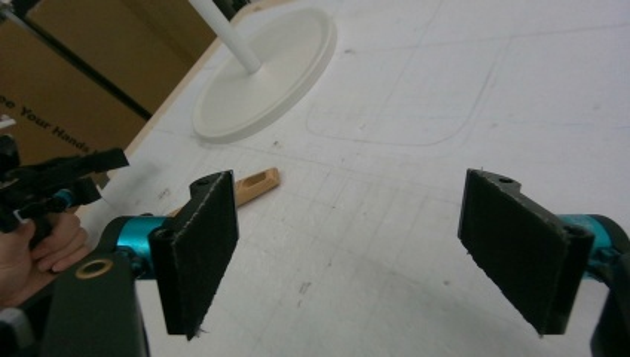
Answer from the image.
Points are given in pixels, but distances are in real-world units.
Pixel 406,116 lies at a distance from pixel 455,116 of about 0.03 m.
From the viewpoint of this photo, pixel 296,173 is 0.26 m away.
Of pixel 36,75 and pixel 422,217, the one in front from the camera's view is pixel 422,217.
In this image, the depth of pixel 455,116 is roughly 0.21 m.
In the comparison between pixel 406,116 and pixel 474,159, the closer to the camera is pixel 474,159.
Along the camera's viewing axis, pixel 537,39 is 0.21 m out.
